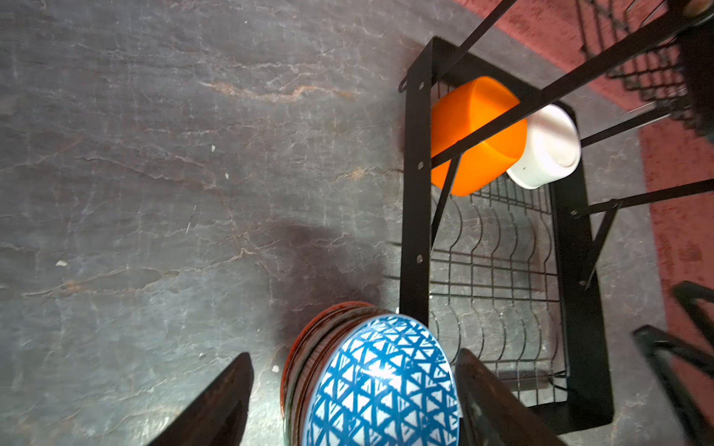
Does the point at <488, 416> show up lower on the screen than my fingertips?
yep
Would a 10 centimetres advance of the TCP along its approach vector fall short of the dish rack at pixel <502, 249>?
yep
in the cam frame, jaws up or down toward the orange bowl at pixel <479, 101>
up
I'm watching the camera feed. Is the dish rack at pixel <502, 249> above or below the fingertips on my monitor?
above
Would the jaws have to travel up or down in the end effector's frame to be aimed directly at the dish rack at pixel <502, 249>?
down
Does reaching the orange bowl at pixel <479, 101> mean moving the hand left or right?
right
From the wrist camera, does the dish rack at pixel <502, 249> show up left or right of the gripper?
right
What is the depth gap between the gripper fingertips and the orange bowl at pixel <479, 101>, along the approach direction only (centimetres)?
21.9 centimetres
